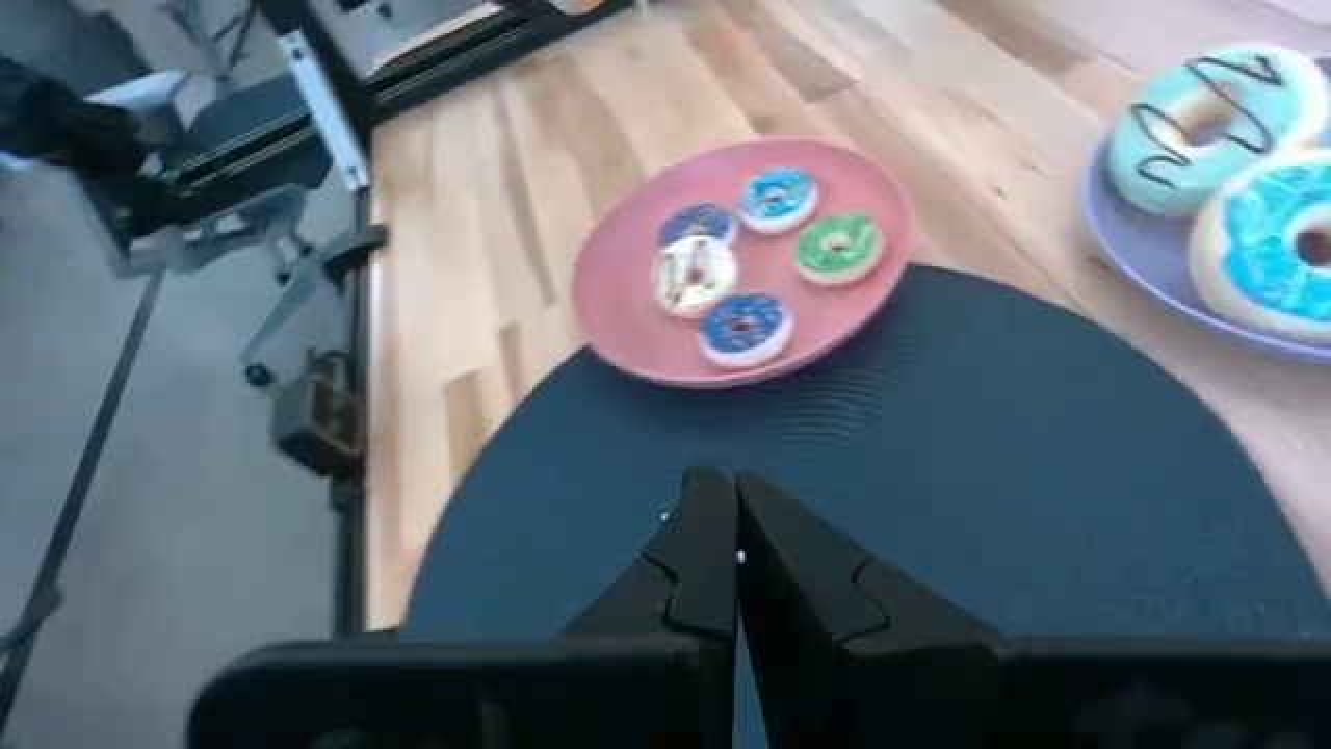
<question>The purple plate at [1144, 240] would fall on which page of a book spread, left or right, if the image is printed mirrored?
A: left
B: right</question>
<answer>A</answer>
<question>Relative to the purple plate at [1144, 240], is steering to the right a move toward or away from it?
A: toward
B: away from</question>
<answer>A</answer>
